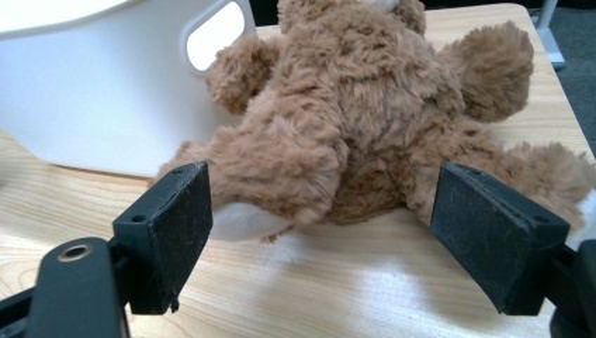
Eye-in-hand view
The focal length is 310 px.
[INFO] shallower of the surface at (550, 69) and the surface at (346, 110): the surface at (346, 110)
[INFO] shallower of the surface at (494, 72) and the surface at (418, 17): the surface at (494, 72)
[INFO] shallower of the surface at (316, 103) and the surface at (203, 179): the surface at (203, 179)
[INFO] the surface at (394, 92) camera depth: 15.6 cm
